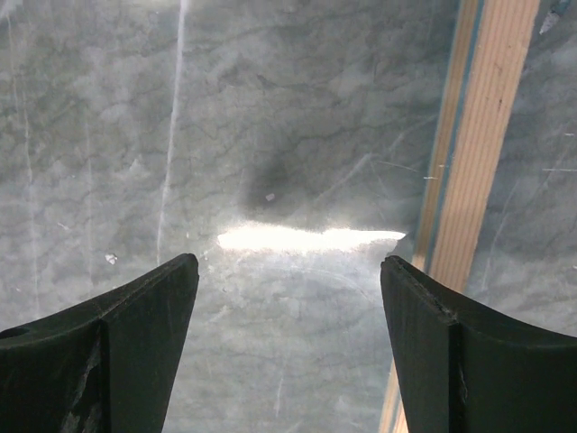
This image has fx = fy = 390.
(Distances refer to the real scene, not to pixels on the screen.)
The segment joining the spot at [193, 18] and the spot at [259, 184] has a length of 70 millimeters.
The spot at [259, 184] sits 171 millimeters from the camera.
With the spot at [465, 410] set to zero depth, the spot at [61, 25] sits at 94 millimeters.
